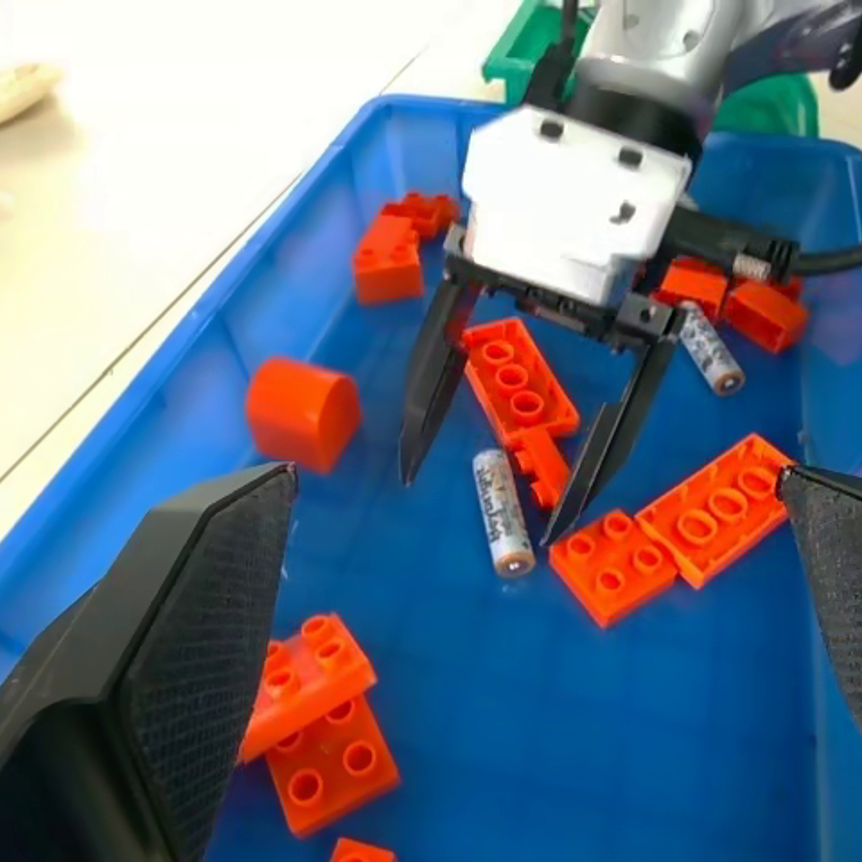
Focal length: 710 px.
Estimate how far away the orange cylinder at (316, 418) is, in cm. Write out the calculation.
Real size ≈ 4.2 cm
Endpoints: (247, 398), (357, 431)
Size in pixels = √((357 − 247)² + (431 − 398)²) = 115 px
Distance = focal length × real size ÷ size in pixels = 710 × 4.2 ÷ 115 = 25.9 cm
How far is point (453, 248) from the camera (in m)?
0.209
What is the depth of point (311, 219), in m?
0.286
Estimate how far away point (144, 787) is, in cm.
5.9
